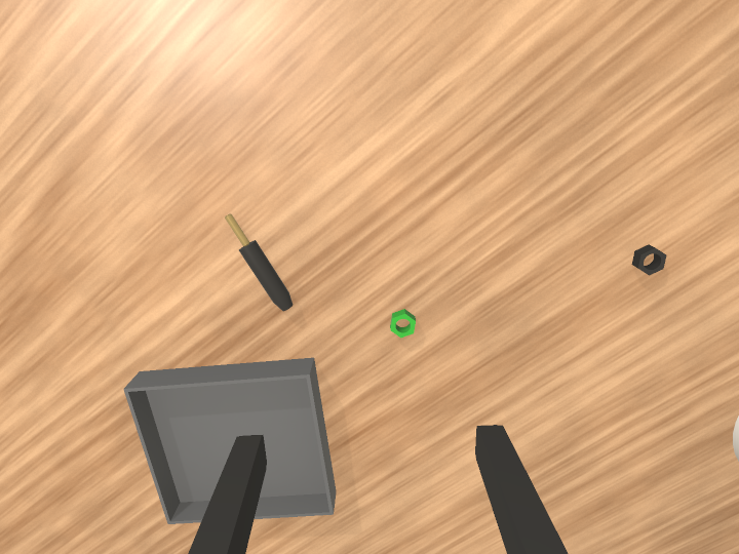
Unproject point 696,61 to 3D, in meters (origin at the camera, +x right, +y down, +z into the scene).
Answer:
(0.148, -0.098, 0.214)

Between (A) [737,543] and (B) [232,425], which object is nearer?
(B) [232,425]

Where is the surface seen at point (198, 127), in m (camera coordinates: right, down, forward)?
(-0.083, -0.073, 0.230)

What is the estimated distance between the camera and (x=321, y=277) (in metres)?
0.255

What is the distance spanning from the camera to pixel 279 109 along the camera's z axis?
22.6 centimetres

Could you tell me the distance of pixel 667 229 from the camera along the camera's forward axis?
0.241 meters

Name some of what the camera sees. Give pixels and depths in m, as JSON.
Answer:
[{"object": "plug", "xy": [262, 268], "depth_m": 0.244}, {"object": "tray", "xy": [211, 424], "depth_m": 0.286}, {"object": "nut", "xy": [405, 329], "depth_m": 0.260}]

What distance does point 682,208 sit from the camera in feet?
0.778

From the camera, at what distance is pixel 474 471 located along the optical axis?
297 millimetres

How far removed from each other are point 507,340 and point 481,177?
0.303 feet

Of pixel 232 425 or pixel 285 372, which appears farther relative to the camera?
pixel 232 425

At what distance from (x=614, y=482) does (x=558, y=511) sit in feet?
0.130

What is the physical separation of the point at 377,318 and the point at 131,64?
0.569 ft

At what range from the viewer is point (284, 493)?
303 mm

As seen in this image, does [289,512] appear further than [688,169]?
Yes

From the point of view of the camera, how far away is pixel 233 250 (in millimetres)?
251

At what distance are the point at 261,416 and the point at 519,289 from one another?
6.58 inches

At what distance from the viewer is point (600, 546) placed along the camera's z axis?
31.5 centimetres
